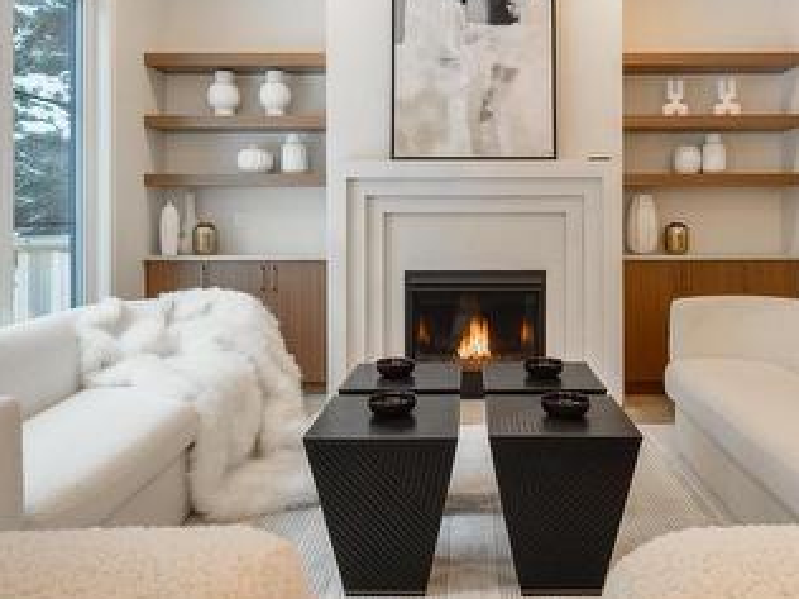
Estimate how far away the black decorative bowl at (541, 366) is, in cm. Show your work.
Edges: (524, 367), (562, 369)
Actual size ~ 14.7 cm
Apparent size = sqrt((562 - 524)**2 + (369 - 367)**2) = 38 px
Focal length ~ 710 px
Distance = focal length * actual size / apparent size = 710 * 14.7 / 38 = 274.7 cm
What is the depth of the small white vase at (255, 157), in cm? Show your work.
Edges: (235, 159), (274, 159)
Actual size ~ 24.1 cm
Apparent size = 274 - 235 = 39 px
Distance = focal length * actual size / apparent size = 710 * 24.1 / 39 = 438.7 cm
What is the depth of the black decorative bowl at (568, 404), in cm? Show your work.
Edges: (541, 406), (590, 406)
Actual size ~ 15.1 cm
Apparent size = 590 - 541 = 49 px
Distance = focal length * actual size / apparent size = 710 * 15.1 / 49 = 218.8 cm
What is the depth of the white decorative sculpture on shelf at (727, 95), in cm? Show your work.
Edges: (727, 75), (727, 115)
Actual size ~ 25.3 cm
Apparent size = 115 - 75 = 40 px
Distance = focal length * actual size / apparent size = 710 * 25.3 / 40 = 449.1 cm
